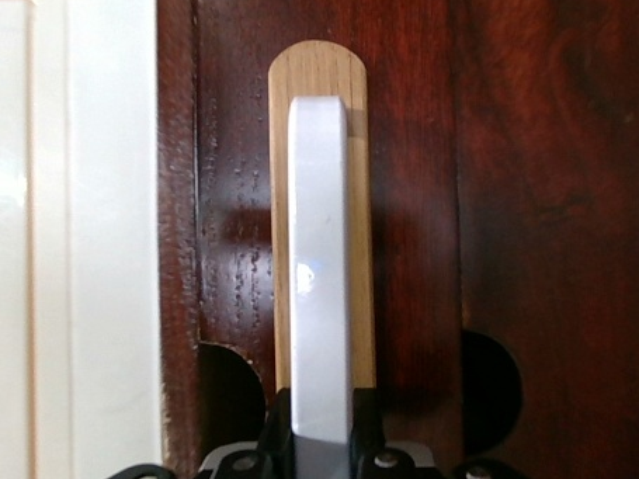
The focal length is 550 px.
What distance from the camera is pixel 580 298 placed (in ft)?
0.562

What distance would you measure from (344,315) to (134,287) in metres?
0.078

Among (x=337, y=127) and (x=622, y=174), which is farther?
(x=622, y=174)

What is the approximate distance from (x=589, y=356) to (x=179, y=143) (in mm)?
149

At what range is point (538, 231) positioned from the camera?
171mm

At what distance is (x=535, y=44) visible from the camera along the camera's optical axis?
0.559 feet

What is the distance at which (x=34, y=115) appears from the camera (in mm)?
182

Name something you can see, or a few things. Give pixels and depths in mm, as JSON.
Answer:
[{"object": "handle", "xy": [320, 278], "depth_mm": 141}]

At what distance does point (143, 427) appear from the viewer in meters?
0.183

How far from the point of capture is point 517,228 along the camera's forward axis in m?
0.172

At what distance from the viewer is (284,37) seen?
0.175m

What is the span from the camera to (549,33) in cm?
17.0

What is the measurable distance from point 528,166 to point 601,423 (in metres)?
0.087

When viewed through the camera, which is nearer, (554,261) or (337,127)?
(337,127)

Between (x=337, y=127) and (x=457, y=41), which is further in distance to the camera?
(x=457, y=41)

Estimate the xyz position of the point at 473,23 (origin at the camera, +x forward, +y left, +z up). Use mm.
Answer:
(171, -50, 71)

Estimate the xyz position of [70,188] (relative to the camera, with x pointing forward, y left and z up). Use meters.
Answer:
(0.182, 0.080, 0.017)

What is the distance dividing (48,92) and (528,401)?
0.606 feet
